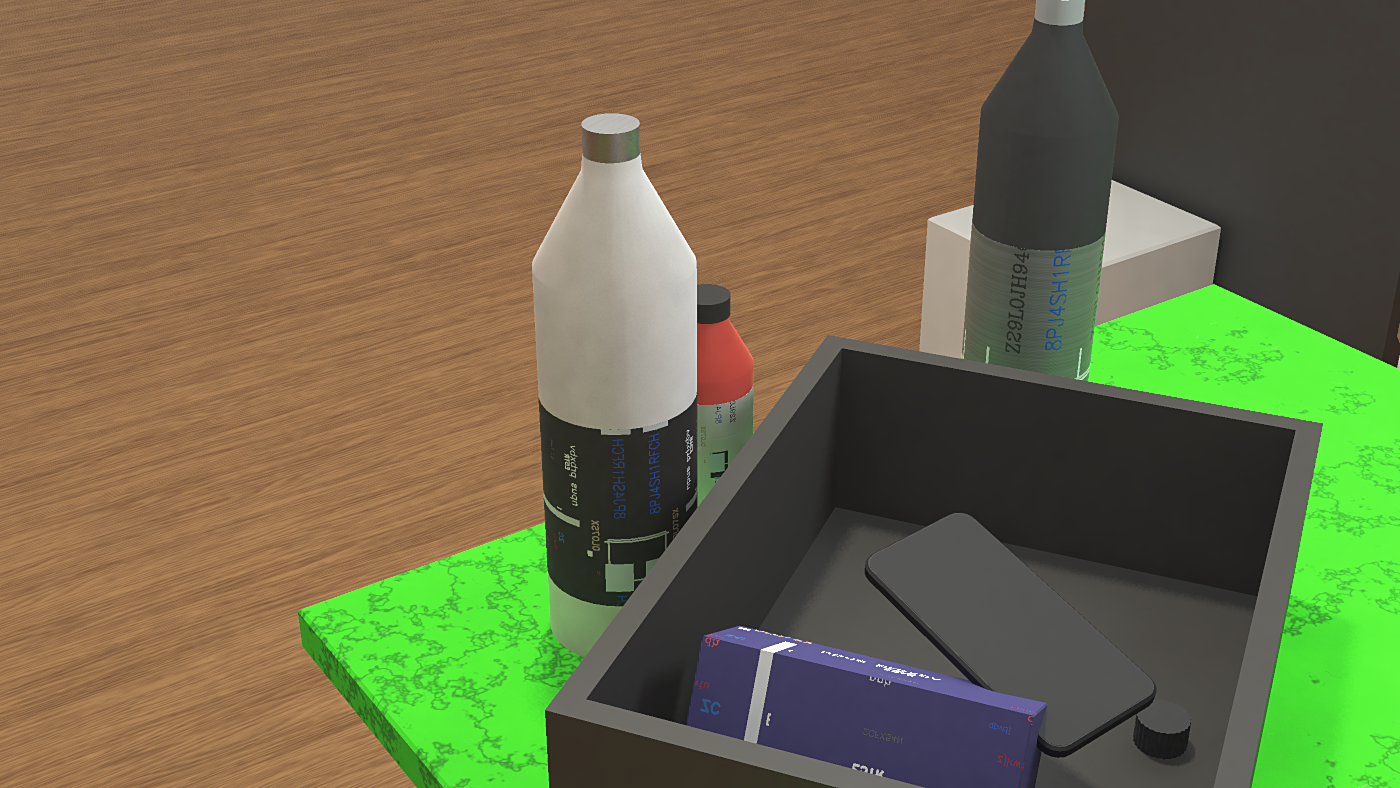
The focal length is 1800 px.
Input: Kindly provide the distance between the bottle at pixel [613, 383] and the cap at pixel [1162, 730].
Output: 13.5 inches
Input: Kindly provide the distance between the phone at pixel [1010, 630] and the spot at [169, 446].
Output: 70.7 inches
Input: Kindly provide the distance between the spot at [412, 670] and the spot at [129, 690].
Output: 43.0 inches
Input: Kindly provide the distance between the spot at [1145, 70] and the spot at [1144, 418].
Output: 63.0 inches
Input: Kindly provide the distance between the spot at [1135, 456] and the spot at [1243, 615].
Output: 4.5 inches
